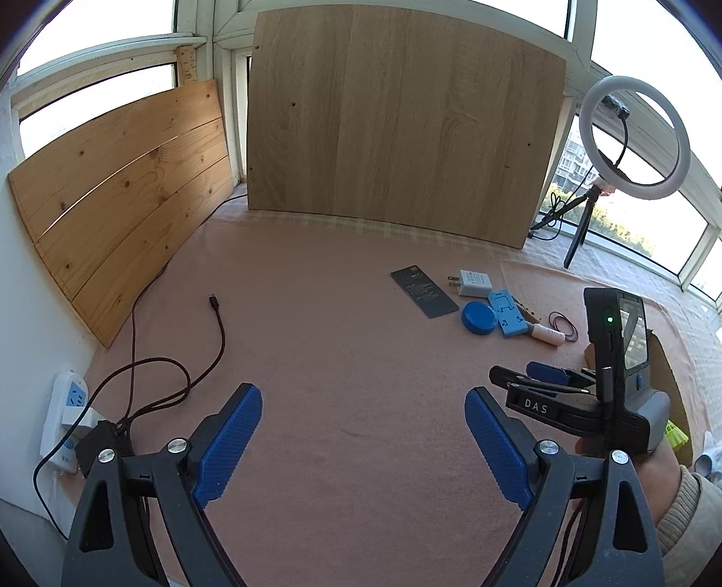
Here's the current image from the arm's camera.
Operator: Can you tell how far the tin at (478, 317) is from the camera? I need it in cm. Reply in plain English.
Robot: In this image, the depth of the tin at (478, 317) is roughly 34.6cm.
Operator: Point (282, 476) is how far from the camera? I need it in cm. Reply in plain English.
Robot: In this image, the depth of point (282, 476) is roughly 20.9cm.
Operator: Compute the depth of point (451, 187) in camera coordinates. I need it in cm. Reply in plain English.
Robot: The distance from the camera to point (451, 187) is 45.7cm.
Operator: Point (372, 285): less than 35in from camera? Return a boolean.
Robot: True
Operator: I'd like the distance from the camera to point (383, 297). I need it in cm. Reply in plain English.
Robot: In this image, the depth of point (383, 297) is roughly 37.3cm.
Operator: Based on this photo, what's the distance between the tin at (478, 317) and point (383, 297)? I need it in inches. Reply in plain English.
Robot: A string stretched from the tin at (478, 317) to point (383, 297) would measure 5.1in.
